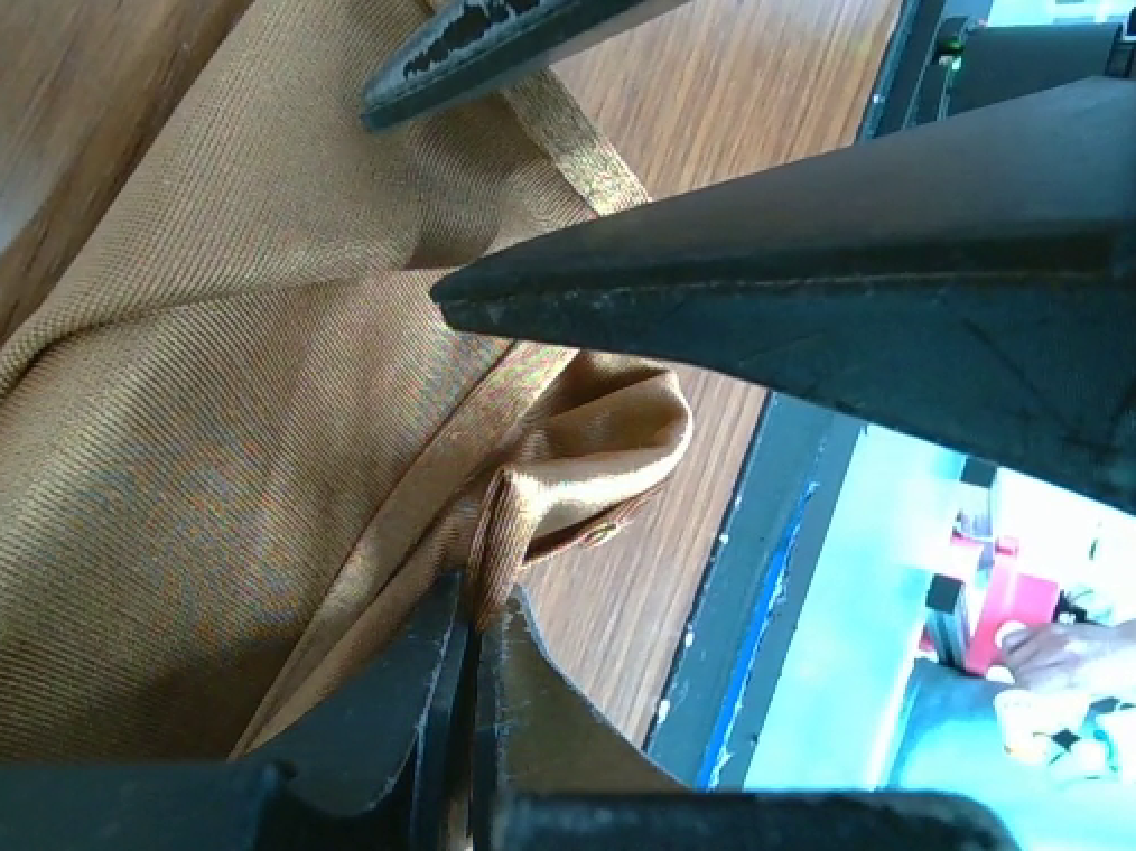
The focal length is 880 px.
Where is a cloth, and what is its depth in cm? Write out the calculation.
Position in the image: (240, 444)
Opposite edges: (59, 287), (496, 603)
Size in the image = sqrt((496 - 59)^2 + (603 - 287)^2) = 539 px
Actual size ≈ 6.9 cm
Distance from the camera = focal length * actual size / size in the image = 880 * 6.9 / 539 = 11.3 cm
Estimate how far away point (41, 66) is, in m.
0.084
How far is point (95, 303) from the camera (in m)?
0.089
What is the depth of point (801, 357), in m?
0.067
